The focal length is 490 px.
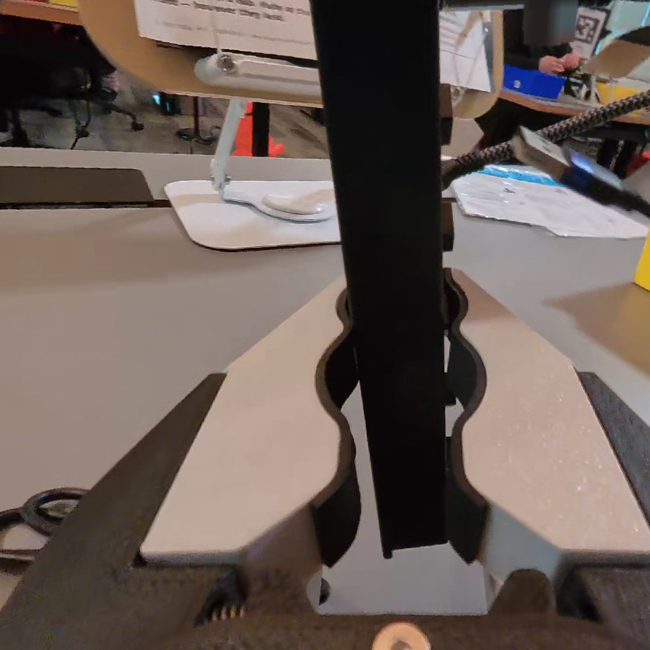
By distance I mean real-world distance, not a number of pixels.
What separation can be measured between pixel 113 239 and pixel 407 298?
1.214ft

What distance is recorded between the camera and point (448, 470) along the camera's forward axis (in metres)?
0.08

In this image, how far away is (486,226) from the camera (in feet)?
1.78

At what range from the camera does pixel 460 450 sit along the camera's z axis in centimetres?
7.5

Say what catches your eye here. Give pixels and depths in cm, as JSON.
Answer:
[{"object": "black USB hub", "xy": [381, 180], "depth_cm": 8.8}, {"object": "white stand", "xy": [254, 70], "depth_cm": 33.5}]

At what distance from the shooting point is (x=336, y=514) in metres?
0.07

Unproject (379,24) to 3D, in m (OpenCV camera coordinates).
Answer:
(0.009, -0.047, 0.076)

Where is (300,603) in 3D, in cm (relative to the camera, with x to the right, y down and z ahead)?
(-0.2, 3.3, 5.9)

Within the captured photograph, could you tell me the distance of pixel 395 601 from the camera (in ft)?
0.60

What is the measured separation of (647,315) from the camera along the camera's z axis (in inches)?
15.54

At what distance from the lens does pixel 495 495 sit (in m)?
0.07

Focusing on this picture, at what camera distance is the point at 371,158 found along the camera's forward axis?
8.6 centimetres
